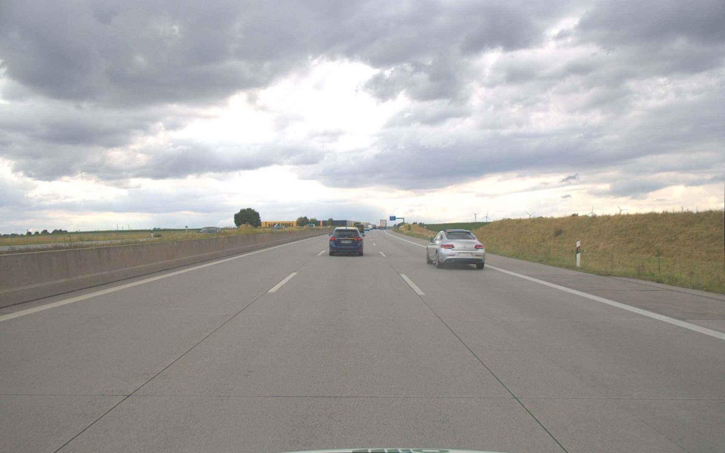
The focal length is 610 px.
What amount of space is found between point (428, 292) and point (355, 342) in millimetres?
6530

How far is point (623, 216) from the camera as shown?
76.1 m

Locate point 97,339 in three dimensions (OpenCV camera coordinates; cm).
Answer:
(-361, 149, 814)

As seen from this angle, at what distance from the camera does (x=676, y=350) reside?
25.5 feet

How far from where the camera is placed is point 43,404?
517 centimetres

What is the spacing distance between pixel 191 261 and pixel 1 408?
18925mm

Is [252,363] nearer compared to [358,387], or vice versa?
[358,387]

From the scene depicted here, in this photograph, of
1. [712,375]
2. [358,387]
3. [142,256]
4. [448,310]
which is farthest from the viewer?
[142,256]

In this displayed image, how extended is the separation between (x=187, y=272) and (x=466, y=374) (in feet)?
49.5

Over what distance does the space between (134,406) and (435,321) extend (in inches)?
223

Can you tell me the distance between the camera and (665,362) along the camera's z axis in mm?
7115

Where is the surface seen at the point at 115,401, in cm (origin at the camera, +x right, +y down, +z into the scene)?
(-220, 148, 531)

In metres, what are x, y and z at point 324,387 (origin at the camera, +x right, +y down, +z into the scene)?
(-0.42, 1.52, 5.91)

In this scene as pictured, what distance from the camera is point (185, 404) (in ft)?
17.2

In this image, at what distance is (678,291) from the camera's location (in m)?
15.2

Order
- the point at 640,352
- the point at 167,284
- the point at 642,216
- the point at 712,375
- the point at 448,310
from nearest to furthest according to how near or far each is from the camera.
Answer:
the point at 712,375
the point at 640,352
the point at 448,310
the point at 167,284
the point at 642,216

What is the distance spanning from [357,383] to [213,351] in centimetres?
228

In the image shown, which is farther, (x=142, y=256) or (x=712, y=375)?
(x=142, y=256)

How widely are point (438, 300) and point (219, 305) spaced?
177 inches

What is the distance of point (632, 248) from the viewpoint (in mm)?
59926

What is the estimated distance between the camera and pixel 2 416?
4.89 metres

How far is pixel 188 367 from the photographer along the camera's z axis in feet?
21.8
